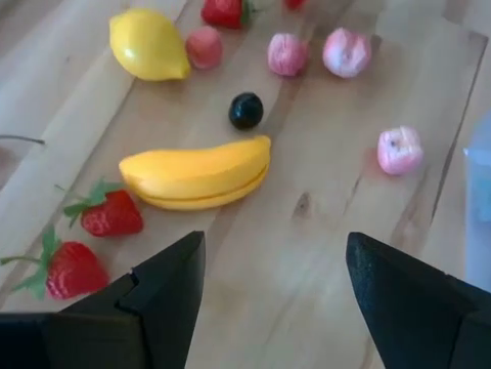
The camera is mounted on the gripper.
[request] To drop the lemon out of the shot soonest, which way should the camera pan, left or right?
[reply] right
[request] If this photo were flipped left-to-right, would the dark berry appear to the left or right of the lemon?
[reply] left
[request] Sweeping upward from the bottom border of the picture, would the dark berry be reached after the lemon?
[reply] no
